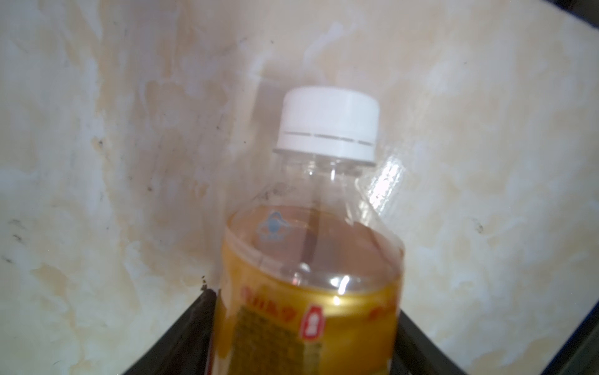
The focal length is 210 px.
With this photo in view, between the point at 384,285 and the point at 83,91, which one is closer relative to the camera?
the point at 384,285

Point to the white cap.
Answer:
(327, 123)

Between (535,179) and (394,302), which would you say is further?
(535,179)

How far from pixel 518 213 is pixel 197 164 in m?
0.152

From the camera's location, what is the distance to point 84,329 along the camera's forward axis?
0.394ft

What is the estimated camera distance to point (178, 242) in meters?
0.108

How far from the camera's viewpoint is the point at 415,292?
10.7cm

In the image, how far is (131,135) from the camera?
0.099 metres

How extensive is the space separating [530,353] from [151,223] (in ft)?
0.675

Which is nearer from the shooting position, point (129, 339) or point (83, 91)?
point (83, 91)

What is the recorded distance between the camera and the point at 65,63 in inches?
3.73

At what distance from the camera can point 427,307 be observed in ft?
0.354

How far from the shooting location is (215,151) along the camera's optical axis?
99 mm

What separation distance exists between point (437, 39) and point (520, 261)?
0.345ft

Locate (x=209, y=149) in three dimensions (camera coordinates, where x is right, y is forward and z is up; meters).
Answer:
(-0.038, 0.099, 0.013)

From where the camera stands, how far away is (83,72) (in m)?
0.095

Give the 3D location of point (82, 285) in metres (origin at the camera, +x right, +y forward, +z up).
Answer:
(-0.114, 0.115, -0.055)

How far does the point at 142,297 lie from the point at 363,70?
15.4 cm
